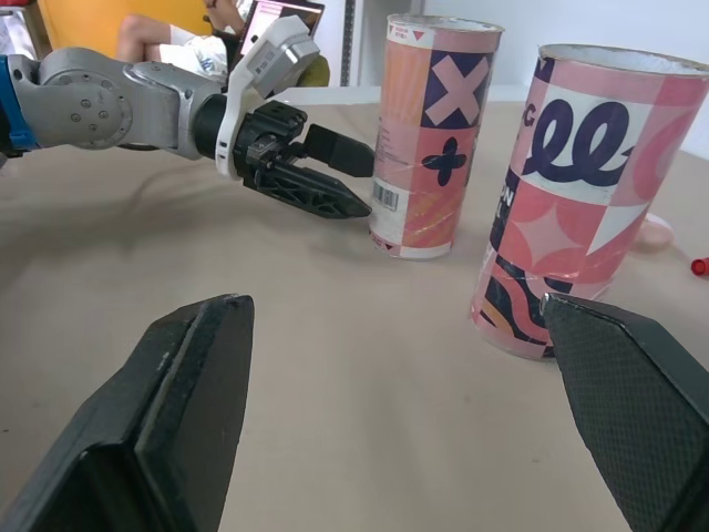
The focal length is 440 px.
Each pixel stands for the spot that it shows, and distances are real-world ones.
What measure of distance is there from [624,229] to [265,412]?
17.8 centimetres

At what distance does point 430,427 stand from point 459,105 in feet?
0.566

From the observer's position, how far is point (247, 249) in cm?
30.0

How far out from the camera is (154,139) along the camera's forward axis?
0.308 m

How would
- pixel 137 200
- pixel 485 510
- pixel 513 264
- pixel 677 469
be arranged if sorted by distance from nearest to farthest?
1. pixel 677 469
2. pixel 485 510
3. pixel 513 264
4. pixel 137 200

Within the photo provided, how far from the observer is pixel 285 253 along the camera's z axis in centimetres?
30.0

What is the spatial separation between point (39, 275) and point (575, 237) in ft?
0.979

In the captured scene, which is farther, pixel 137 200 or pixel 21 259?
pixel 137 200

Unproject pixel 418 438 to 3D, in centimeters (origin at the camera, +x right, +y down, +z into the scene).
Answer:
(2.7, 7.3, 18.8)

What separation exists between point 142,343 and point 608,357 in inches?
3.15

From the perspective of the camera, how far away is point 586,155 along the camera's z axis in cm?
17.4

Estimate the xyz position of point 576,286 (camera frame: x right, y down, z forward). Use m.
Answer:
(0.105, 0.008, 0.205)

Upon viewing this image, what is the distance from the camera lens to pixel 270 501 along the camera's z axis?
161 millimetres

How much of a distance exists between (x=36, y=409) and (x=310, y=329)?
12.8 cm

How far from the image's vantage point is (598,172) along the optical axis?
0.573 feet

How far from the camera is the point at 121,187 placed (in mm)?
356

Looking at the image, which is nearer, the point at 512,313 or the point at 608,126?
the point at 608,126

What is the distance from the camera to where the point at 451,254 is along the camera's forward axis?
31.2 centimetres

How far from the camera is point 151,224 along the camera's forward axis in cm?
31.8

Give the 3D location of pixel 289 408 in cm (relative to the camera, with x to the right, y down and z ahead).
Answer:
(-3.0, 6.2, 19.5)

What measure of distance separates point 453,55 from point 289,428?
204 mm

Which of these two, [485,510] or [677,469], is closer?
[677,469]

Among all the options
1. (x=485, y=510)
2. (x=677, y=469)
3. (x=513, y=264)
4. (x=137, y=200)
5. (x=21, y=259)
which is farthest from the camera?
(x=137, y=200)
